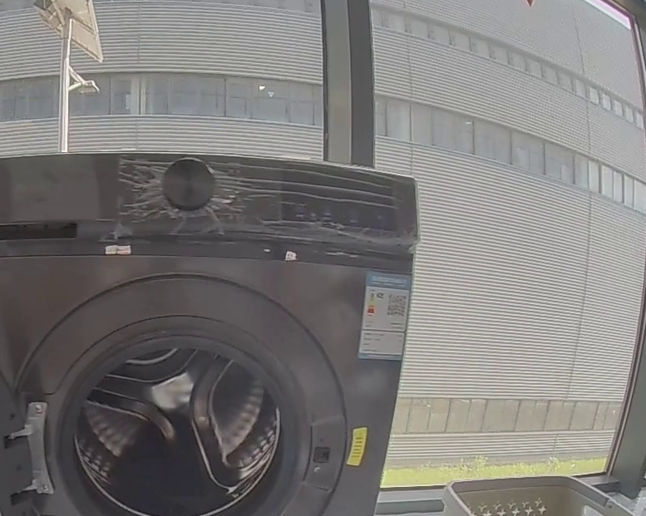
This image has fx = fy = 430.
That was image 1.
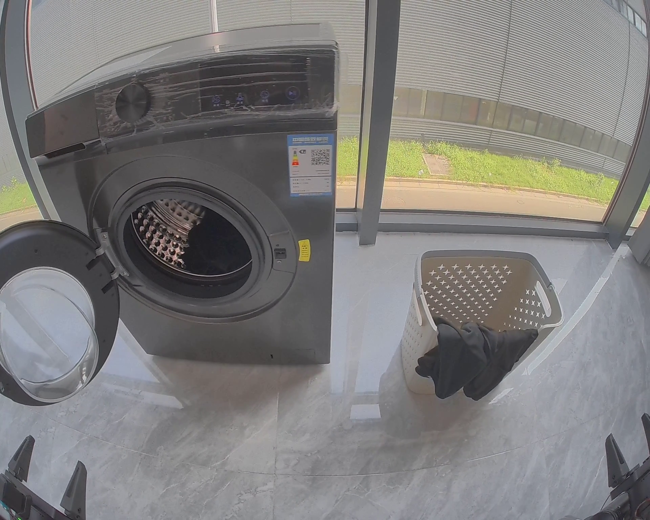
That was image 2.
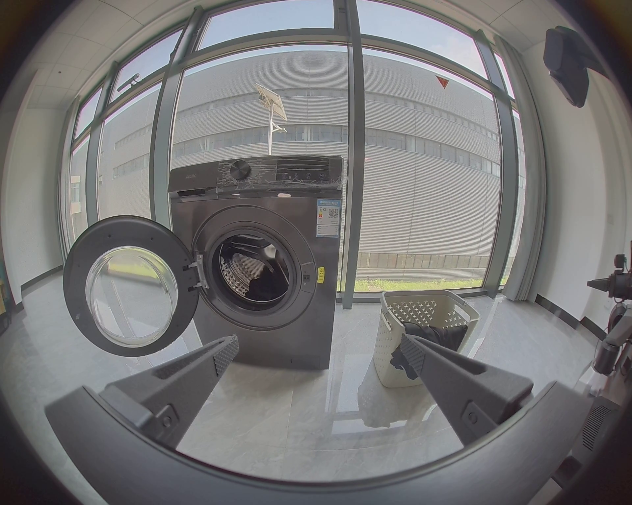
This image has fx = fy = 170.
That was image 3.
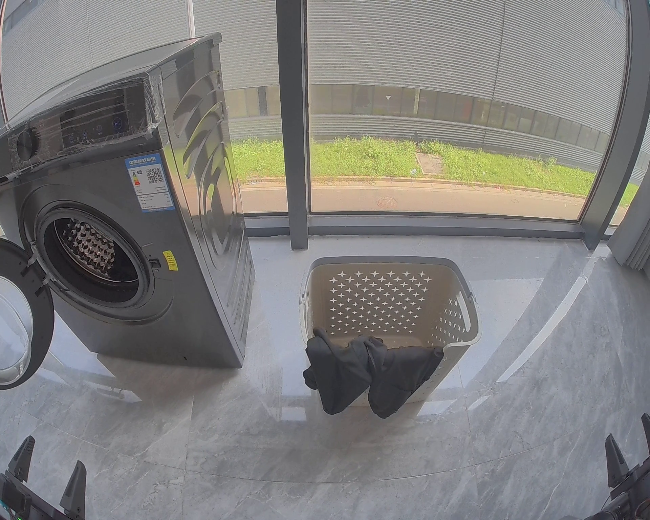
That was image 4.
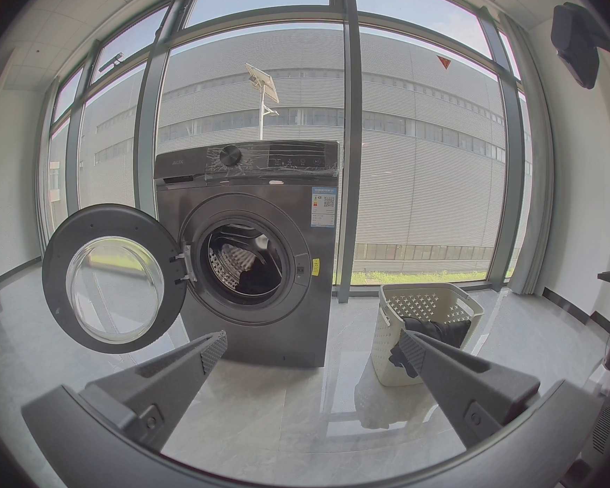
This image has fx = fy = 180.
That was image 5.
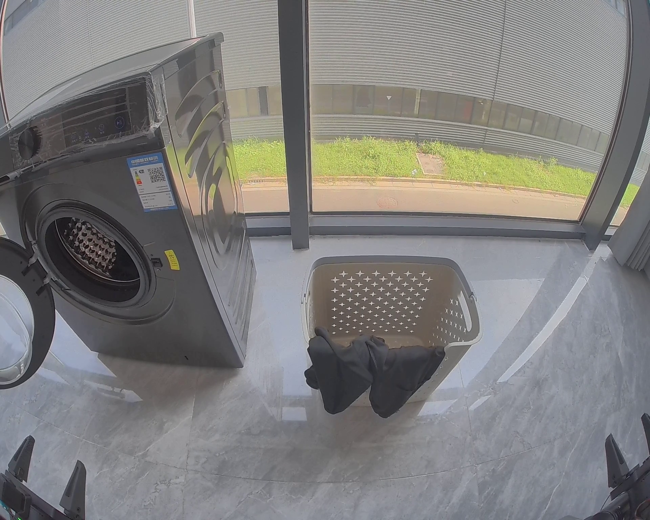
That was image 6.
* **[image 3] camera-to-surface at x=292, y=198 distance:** 0.471 m
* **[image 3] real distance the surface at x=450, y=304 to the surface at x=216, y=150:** 1.693 m
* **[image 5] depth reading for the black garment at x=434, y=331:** 0.431 m
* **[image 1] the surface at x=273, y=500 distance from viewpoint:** 0.531 m
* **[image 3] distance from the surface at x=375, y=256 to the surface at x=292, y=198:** 0.904 m
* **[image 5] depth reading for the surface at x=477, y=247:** 1.175 m
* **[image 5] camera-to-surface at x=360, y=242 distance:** 1.188 m
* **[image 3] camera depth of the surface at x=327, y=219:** 0.489 m
